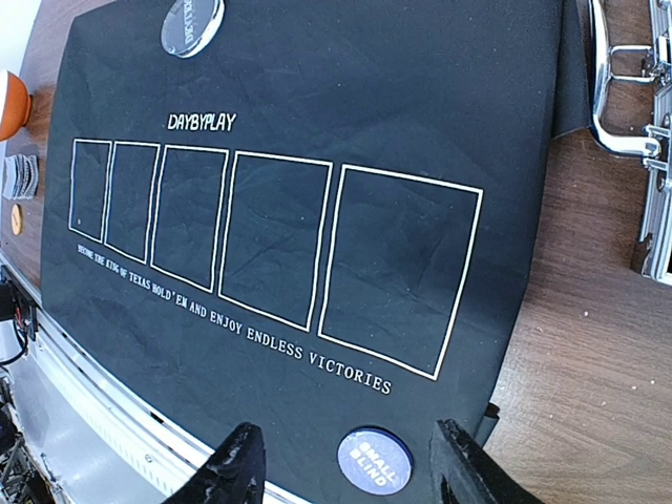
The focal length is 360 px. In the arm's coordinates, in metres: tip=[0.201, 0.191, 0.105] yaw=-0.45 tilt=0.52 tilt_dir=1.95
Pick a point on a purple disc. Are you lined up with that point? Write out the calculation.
Purple disc: at (374, 459)
Going straight down, the gripper lands at: (414, 347)
Error right in the picture ≈ -0.020 m
Error up in the picture ≈ -0.073 m
Picture right, in the arm's axes = (cos(yaw), sin(yaw)) = (cos(-0.45), sin(-0.45)) = (0.900, -0.435)
Picture up, in the arm's axes = (-sin(yaw), cos(yaw)) = (0.435, 0.900)
Move = error right × picture right + error up × picture up = -0.020 × (0.900, -0.435) + (-0.073) × (0.435, 0.900) = (-0.050, -0.057) m
Goal = tip + move = (0.201, 0.191) + (-0.050, -0.057) = (0.151, 0.134) m
Distance to move = √((-0.050)² + (-0.057)²) = 0.076 m
Lined up (within 0.02 m)? 0.076 ≥ 0.02, so no
